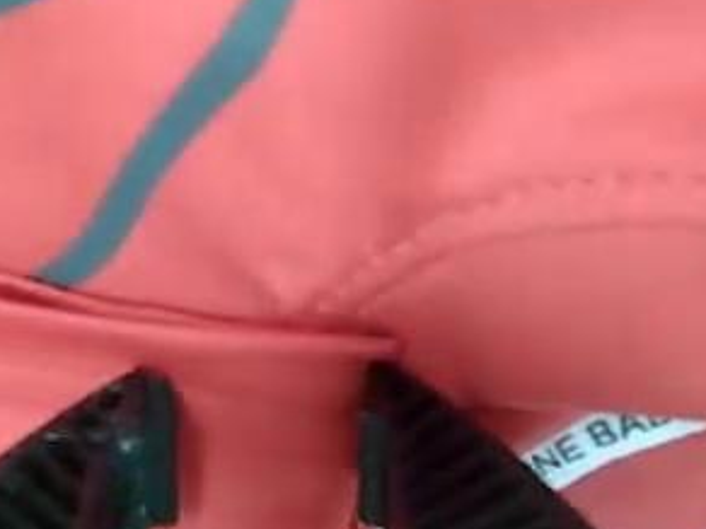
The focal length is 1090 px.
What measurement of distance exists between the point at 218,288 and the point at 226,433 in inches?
0.75

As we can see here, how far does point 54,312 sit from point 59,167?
1.8 cm

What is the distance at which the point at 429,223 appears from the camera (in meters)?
0.126

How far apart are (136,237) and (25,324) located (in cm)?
1.8

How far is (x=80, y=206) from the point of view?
130 mm

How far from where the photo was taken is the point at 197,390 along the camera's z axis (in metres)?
0.136

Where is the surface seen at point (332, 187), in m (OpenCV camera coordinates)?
(-0.002, -0.009, 0.124)

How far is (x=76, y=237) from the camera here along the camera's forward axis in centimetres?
13.1

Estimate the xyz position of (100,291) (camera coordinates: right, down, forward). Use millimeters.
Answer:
(-31, 3, 135)

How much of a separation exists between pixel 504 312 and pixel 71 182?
0.053 m

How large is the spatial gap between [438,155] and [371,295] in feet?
0.062

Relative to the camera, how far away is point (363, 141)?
0.397 feet

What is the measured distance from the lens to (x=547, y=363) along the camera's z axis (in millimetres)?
130

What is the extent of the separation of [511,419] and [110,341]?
0.050 metres

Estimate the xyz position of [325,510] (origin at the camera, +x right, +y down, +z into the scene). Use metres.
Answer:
(-0.004, 0.032, 0.142)

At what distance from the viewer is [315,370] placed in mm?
135

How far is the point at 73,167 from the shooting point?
0.419ft

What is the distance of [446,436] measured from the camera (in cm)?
11.7
